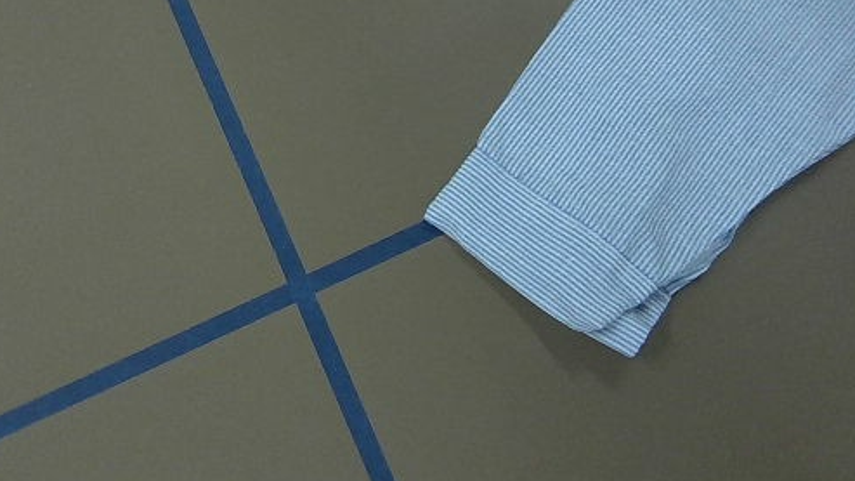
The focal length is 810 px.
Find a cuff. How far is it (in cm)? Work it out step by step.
Location: (547, 254)
Edge pixels: (449, 184), (650, 329)
Size in the image = √((650 - 449)² + (329 - 184)²) = 248 px
True size ≈ 11.4 cm
Depth = focal length × true size / size in the image = 810 × 11.4 / 248 = 37.2 cm
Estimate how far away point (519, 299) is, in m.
0.384
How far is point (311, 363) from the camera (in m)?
0.379
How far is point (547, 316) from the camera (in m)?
0.382
